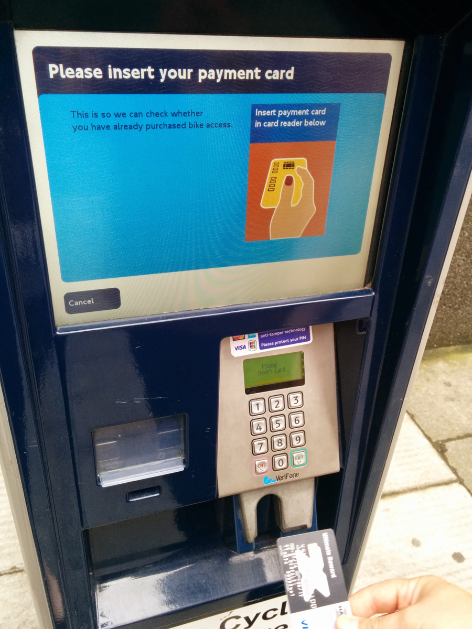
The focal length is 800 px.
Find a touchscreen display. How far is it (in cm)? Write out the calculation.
Pixel: (204, 166)
Endpoints: (38, 182), (384, 151)
Size in pixels = √((384 − 38)² + (182 − 151)²) = 347 px
Real size ≈ 30.5 cm
Depth = focal length × real size ÷ size in pixels = 800 × 30.5 ÷ 347 = 70.3 cm
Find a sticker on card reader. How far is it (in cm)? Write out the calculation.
Pixel: (269, 340)
Endpoints: (231, 346), (311, 334)
Size in pixels = √((311 − 231)² + (346 − 334)²) = 81 px
Real size ≈ 8.1 cm
Depth = focal length × real size ÷ size in pixels = 800 × 8.1 ÷ 81 = 80.0 cm
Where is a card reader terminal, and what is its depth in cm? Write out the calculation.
Pixel: (277, 419)
Endpoints: (251, 540), (287, 329)
Size in pixels = √((287 − 251)² + (540 − 329)²) = 214 px
Real size ≈ 22.4 cm
Depth = focal length × real size ÷ size in pixels = 800 × 22.4 ÷ 214 = 83.7 cm
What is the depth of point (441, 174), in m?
0.735
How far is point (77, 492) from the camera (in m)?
0.778
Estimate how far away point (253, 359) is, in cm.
80.5
